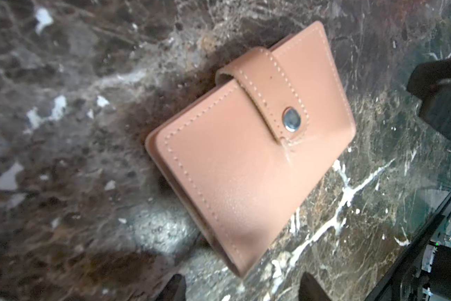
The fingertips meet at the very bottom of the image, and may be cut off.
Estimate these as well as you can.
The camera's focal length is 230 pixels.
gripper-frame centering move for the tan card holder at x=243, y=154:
0.1 centimetres to the right / 4.5 centimetres up
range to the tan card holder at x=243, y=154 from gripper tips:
5.0 centimetres
